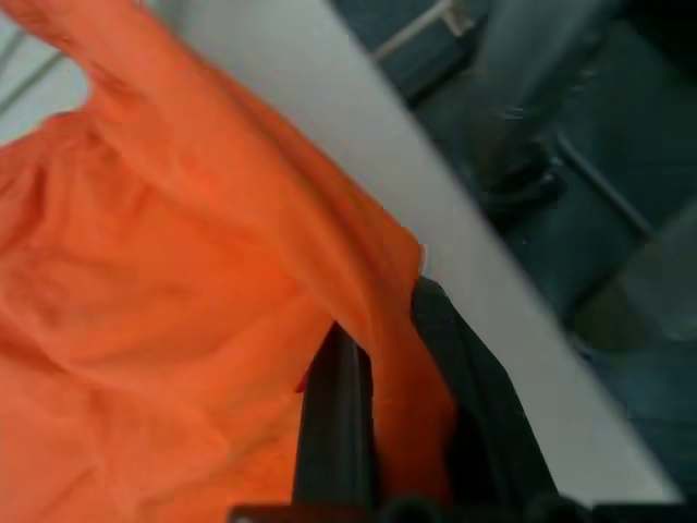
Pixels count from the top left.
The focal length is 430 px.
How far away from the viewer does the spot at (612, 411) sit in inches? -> 5.5 in.
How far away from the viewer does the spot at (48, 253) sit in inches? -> 8.0 in.
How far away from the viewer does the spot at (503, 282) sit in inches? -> 6.5 in.
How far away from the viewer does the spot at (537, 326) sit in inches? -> 6.2 in.
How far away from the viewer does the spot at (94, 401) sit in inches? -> 6.7 in.
